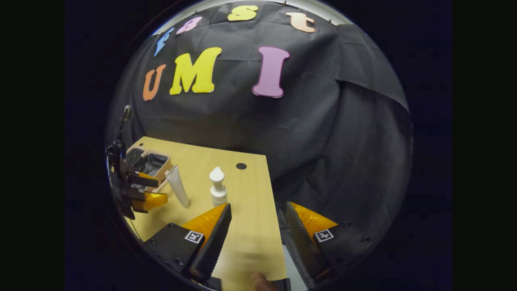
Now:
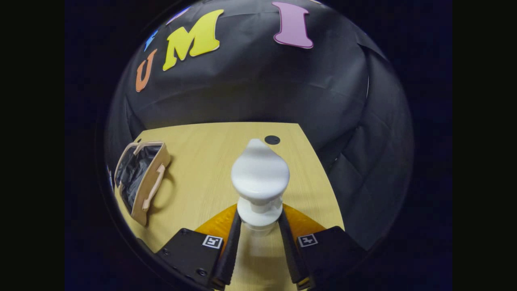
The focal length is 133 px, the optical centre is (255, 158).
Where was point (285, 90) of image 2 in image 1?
[258, 129]
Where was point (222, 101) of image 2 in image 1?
[211, 132]
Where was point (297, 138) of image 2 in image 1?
[260, 166]
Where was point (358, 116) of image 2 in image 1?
[320, 150]
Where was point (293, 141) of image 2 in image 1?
[256, 169]
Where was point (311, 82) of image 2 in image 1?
[279, 124]
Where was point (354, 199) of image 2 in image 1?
hidden
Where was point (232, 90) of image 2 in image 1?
[219, 125]
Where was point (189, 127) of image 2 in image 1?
[184, 148]
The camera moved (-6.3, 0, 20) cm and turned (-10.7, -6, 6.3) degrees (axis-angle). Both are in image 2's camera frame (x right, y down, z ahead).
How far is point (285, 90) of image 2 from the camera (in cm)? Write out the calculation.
In image 1: (258, 129)
Lens distortion: too large to triangulate
Depth ~ 47.8 cm
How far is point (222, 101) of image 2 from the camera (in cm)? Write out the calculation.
In image 1: (211, 132)
Lens distortion: too large to triangulate
Depth ~ 53.0 cm
